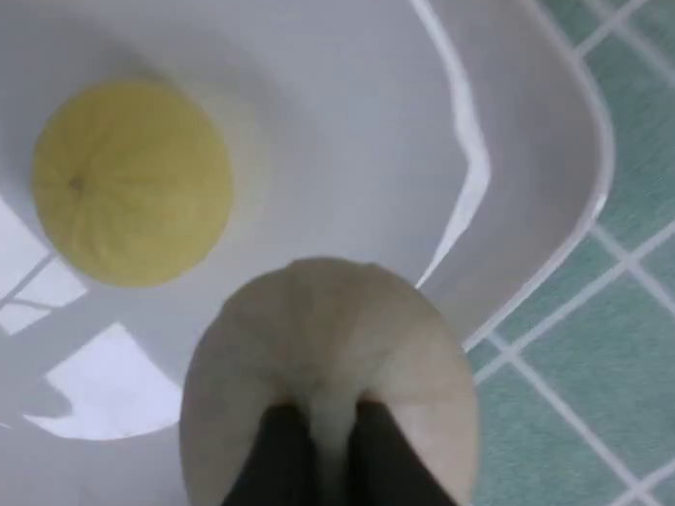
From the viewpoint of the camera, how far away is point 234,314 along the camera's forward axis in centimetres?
13.1

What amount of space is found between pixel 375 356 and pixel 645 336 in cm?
13.5

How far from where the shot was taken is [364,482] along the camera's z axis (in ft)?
0.309

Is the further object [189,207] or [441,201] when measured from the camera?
[441,201]

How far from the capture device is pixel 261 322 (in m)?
0.126

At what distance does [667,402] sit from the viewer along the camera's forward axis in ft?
0.766

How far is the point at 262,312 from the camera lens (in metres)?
0.127

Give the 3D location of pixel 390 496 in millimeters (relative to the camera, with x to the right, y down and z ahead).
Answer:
(5, 25, 90)

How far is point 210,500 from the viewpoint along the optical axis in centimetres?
12.3

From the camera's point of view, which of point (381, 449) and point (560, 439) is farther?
point (560, 439)

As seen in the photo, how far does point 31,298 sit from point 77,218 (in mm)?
62

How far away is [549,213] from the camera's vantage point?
0.212 metres

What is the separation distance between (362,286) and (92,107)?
0.394 feet

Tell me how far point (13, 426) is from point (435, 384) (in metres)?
0.187

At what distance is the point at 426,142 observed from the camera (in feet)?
0.754

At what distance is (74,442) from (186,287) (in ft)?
0.206

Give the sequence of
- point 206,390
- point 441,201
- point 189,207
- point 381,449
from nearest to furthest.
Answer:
point 381,449
point 206,390
point 189,207
point 441,201

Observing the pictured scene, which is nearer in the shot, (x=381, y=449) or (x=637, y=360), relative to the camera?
(x=381, y=449)

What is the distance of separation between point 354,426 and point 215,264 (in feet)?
0.477

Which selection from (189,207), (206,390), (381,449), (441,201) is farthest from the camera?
(441,201)

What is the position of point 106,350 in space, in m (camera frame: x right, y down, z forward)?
(-0.069, 0.029, 0.259)

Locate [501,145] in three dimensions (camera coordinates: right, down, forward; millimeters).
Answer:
(41, -27, 221)

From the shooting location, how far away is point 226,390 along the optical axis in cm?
12.5
